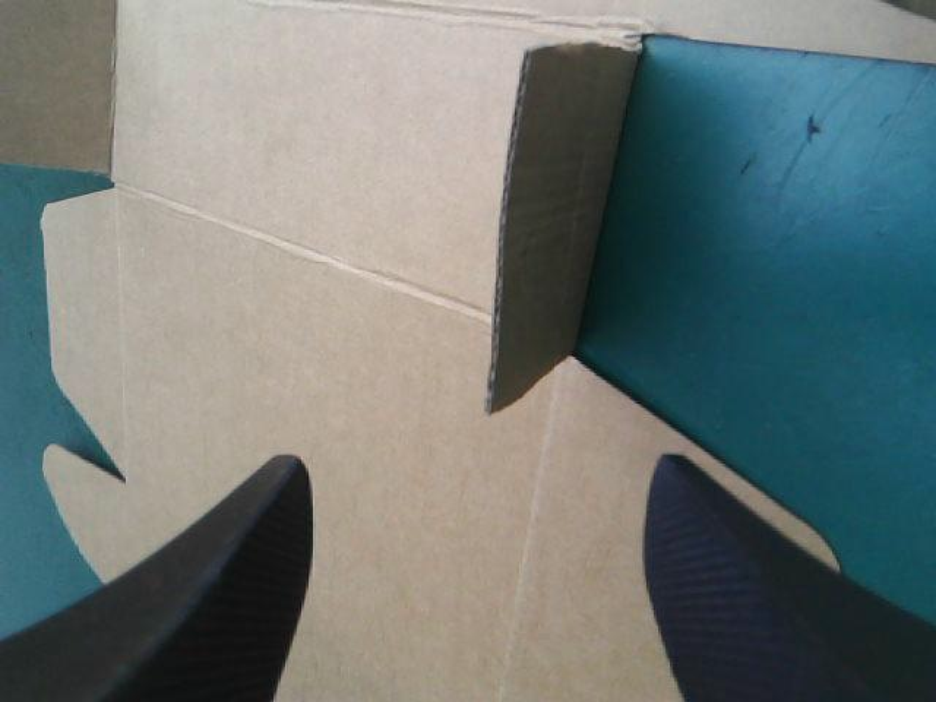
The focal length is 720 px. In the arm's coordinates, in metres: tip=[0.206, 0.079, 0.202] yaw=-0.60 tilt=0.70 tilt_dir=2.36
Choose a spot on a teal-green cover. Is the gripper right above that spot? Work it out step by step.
Teal-green cover: pixel (762, 303)
Going straight down, the gripper lands at: (735, 354)
Offset right in the picture ~ 0.006 m
Offset up in the picture ~ 0.016 m
Picture right, in the arm's axes = (cos(yaw), sin(yaw)) = (cos(-0.60), sin(-0.60)) = (0.825, -0.565)
Picture up, in the arm's axes = (-sin(yaw), cos(yaw)) = (0.565, 0.825)
Move = offset right * picture right + offset up * picture up = 0.006 * (0.825, -0.565) + 0.016 * (0.565, 0.825) = (0.014, 0.010) m
Goal = tip + move = (0.206, 0.079) + (0.014, 0.010) = (0.220, 0.089) m
Distance to move = sqrt(0.014**2 + 0.010**2) = 0.017 m
Lined up (within 0.02 m)? 0.017 < 0.02, so yes
